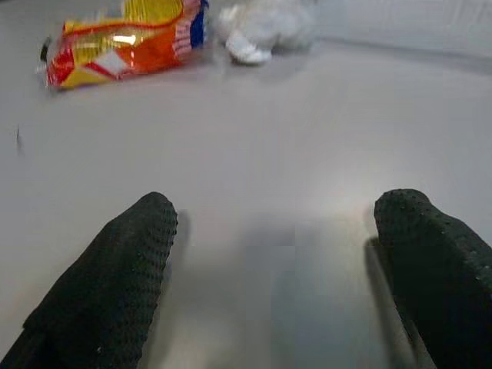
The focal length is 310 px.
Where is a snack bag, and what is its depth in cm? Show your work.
Location: (144, 36)
Edges: (54, 54), (204, 22)
Size in pixels = sqrt((204 - 54)**2 + (54 - 22)**2) = 153 px
Physical size ~ 10.3 cm
Distance from the camera = focal length * physical size / size in pixels = 310 * 10.3 / 153 = 20.9 cm
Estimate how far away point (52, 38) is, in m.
0.224
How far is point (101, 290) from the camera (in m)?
0.060
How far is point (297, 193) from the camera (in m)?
0.118
